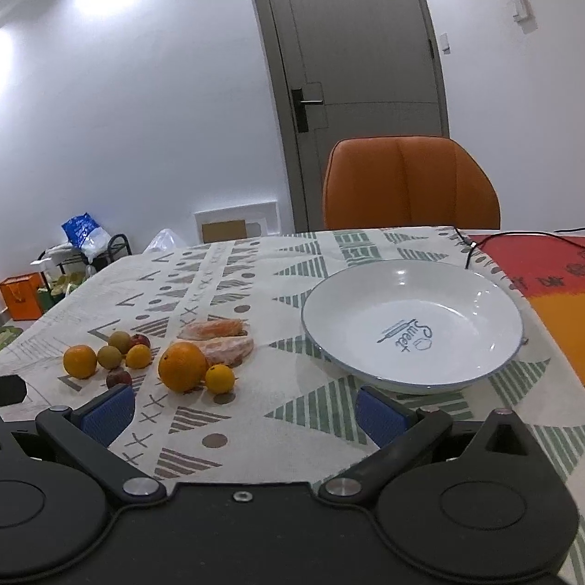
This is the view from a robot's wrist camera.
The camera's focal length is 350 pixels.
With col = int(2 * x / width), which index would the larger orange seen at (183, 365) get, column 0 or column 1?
column 0
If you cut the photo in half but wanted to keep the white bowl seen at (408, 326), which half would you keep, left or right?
right
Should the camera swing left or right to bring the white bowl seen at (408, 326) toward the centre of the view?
right
